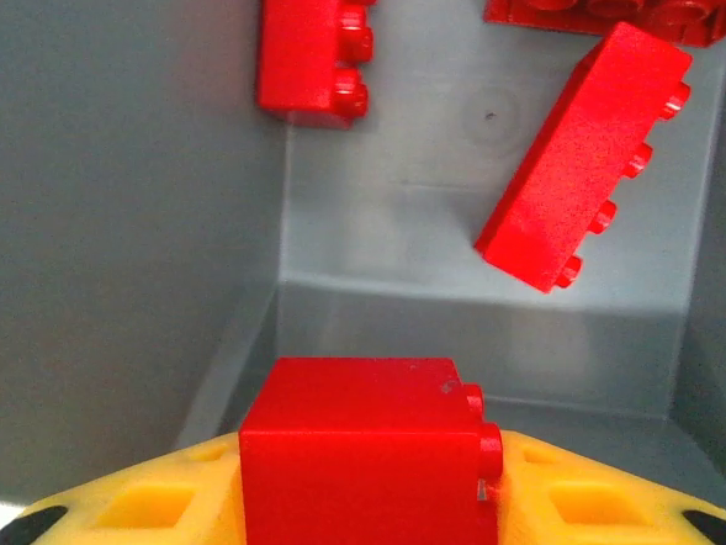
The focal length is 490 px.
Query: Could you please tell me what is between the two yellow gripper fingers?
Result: A red toy brick
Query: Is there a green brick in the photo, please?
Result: No
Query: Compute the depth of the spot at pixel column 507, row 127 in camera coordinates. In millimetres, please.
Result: 148
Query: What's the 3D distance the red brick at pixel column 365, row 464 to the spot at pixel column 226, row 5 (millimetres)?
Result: 101
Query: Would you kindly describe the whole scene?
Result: A gripper with yellow fingers is holding a red toy brick at the bottom of the view. Beyond it is a grey container with more red studded bricks, some of them cut off by the top edge of the photo.
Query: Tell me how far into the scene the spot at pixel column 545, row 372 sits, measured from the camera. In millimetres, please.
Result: 157
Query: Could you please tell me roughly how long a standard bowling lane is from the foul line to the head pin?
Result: About 18 metres (60 feet)
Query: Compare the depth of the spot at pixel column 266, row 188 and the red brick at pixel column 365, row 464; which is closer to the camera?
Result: red brick at pixel column 365, row 464
